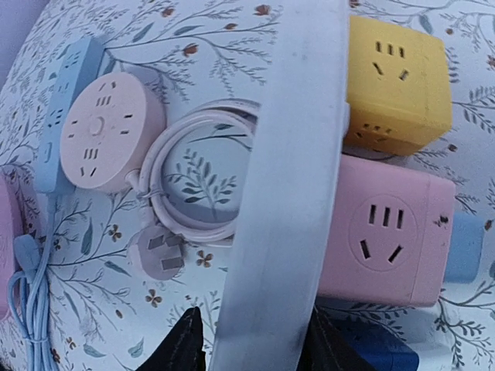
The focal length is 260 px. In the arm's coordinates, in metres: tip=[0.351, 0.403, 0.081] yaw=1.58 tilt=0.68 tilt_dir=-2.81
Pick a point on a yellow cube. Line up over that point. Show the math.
Yellow cube: pixel (398, 81)
Where the gripper would land: (252, 318)
Offset right in the image: about 0.073 m
Offset up in the image: about 0.100 m
Image right, in the arm's axes = (cos(yaw), sin(yaw)) = (cos(1.58), sin(1.58)) = (-0.009, 1.000)
Image up, in the arm's axes = (-sin(yaw), cos(yaw)) = (-1.000, -0.009)
Move = offset right * image right + offset up * image up = 0.073 * (-0.009, 1.000) + 0.100 * (-1.000, -0.009) = (-0.101, 0.072) m
New position = tip + move = (0.351, 0.403) + (-0.101, 0.072) = (0.250, 0.475) m
Distance to move = sqrt((-0.101)^2 + 0.072^2) = 0.124 m
Lined up to begin with (within 0.02 m)? 0.124 >= 0.02, so no
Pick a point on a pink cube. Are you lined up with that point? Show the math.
Pink cube: pixel (387, 228)
Where the gripper would land: (252, 318)
Offset right in the image: about 0.055 m
Offset up in the image: about 0.032 m
Image right, in the arm's axes = (cos(yaw), sin(yaw)) = (cos(1.58), sin(1.58)) = (-0.009, 1.000)
Image up, in the arm's axes = (-sin(yaw), cos(yaw)) = (-1.000, -0.009)
Move = offset right * image right + offset up * image up = 0.055 * (-0.009, 1.000) + 0.032 * (-1.000, -0.009) = (-0.032, 0.055) m
New position = tip + move = (0.351, 0.403) + (-0.032, 0.055) = (0.319, 0.458) m
Distance to move = sqrt((-0.032)^2 + 0.055^2) = 0.064 m
Lined up (within 0.02 m)? 0.064 >= 0.02, so no
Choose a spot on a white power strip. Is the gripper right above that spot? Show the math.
White power strip: pixel (286, 193)
Where the gripper would land: (252, 318)
Offset right in the image: about 0.016 m
Offset up in the image: about 0.046 m
Image right, in the arm's axes = (cos(yaw), sin(yaw)) = (cos(1.58), sin(1.58)) = (-0.009, 1.000)
Image up, in the arm's axes = (-sin(yaw), cos(yaw)) = (-1.000, -0.009)
Move = offset right * image right + offset up * image up = 0.016 * (-0.009, 1.000) + 0.046 * (-1.000, -0.009) = (-0.046, 0.016) m
New position = tip + move = (0.351, 0.403) + (-0.046, 0.016) = (0.305, 0.419) m
Distance to move = sqrt((-0.046)^2 + 0.016^2) = 0.049 m
Lined up (within 0.02 m)? 0.049 >= 0.02, so no
